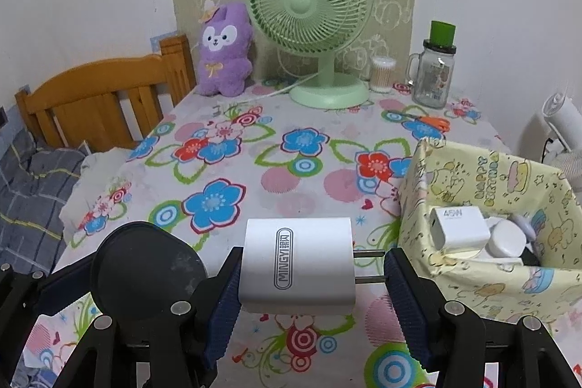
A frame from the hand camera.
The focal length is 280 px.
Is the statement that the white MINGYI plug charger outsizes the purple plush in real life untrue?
yes
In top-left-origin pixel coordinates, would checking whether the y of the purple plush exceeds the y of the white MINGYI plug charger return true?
no
